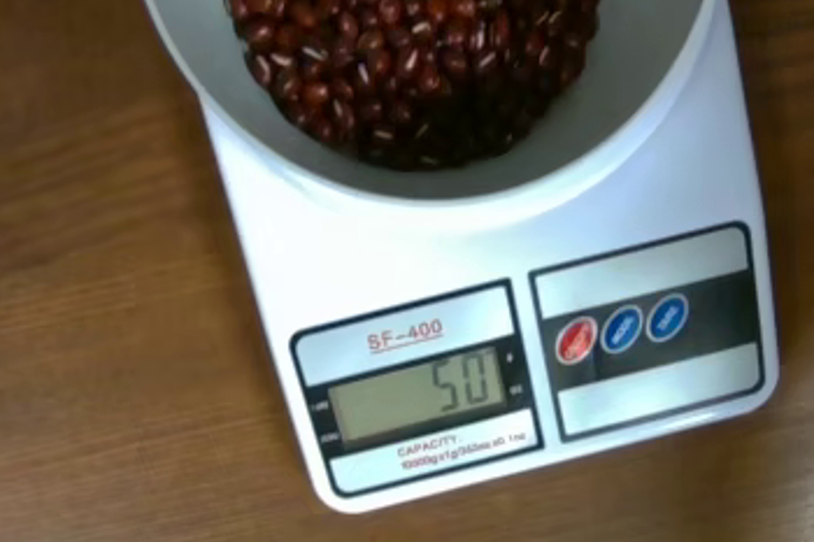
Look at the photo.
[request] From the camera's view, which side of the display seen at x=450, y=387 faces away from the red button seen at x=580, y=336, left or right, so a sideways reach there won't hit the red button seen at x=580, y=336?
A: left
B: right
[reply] A
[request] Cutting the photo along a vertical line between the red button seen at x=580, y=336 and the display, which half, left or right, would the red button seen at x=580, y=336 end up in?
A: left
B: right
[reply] B
